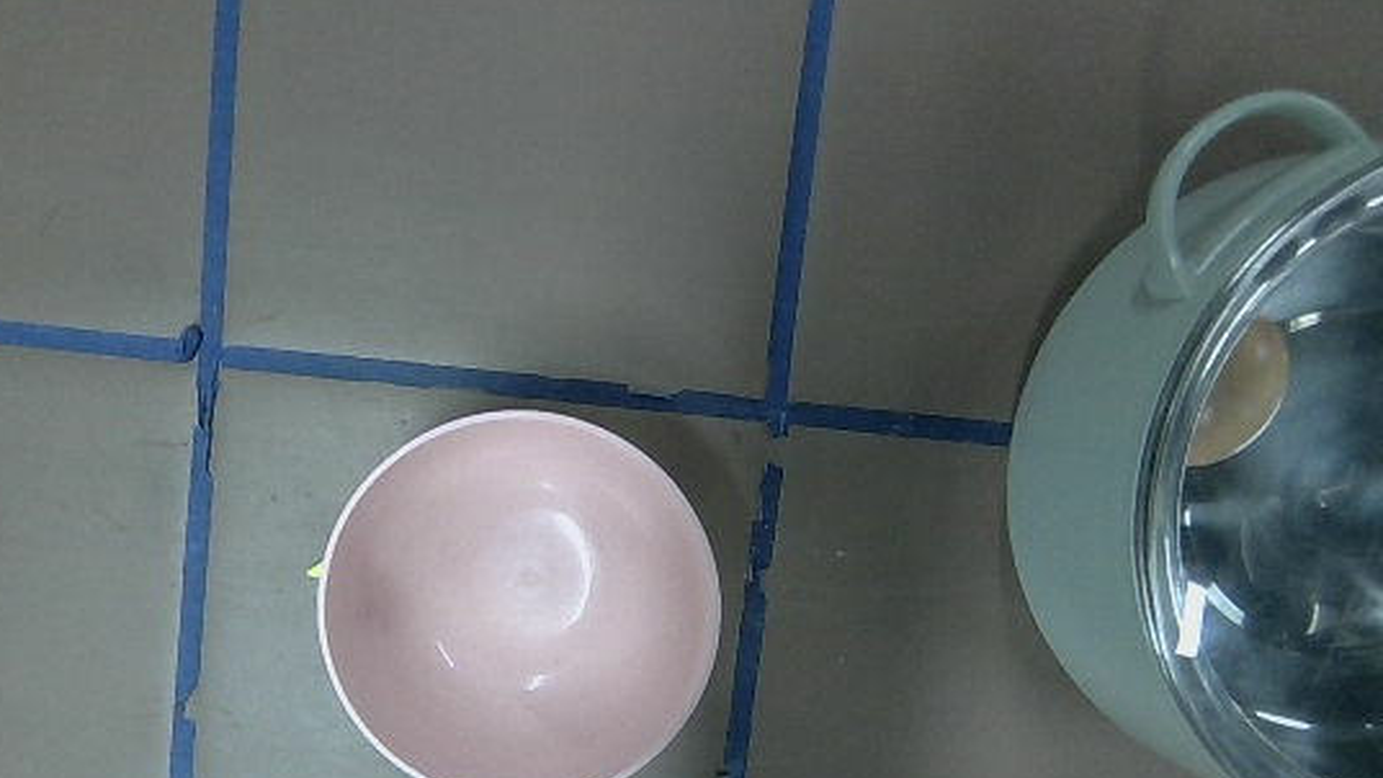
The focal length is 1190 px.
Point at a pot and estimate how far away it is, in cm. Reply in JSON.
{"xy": [1157, 405], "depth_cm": 37.4}
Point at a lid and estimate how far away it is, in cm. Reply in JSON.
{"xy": [1260, 511], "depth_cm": 45.8}
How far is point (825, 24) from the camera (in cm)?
47.8
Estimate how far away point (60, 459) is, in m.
0.505
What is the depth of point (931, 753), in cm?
51.1
